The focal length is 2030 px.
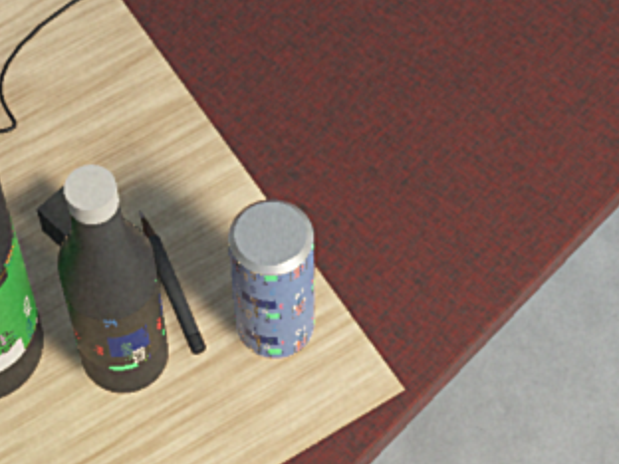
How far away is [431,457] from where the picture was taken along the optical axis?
2.221 meters

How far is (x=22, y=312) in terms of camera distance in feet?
4.243

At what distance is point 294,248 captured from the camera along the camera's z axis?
1255mm

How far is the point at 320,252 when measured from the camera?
4.610 feet

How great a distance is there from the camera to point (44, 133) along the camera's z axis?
4.758ft

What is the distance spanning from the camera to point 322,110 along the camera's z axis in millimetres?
1459

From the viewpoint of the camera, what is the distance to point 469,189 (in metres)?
1.428

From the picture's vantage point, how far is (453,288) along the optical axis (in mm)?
1392

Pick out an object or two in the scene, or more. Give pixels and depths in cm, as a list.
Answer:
- can [272, 278]: 125.6 cm
- bottle [112, 288]: 122.5 cm
